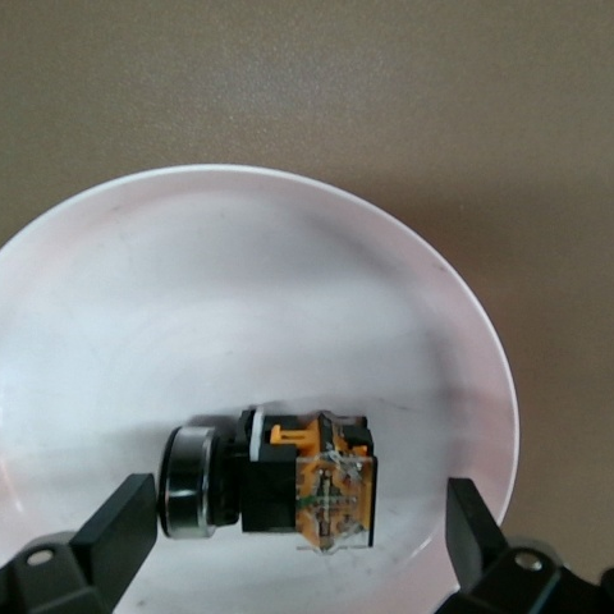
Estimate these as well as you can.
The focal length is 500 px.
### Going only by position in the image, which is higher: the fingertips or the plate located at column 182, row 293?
The plate located at column 182, row 293.

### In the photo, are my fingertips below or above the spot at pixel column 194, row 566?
Above.

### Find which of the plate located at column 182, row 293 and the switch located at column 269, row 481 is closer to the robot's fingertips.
The switch.

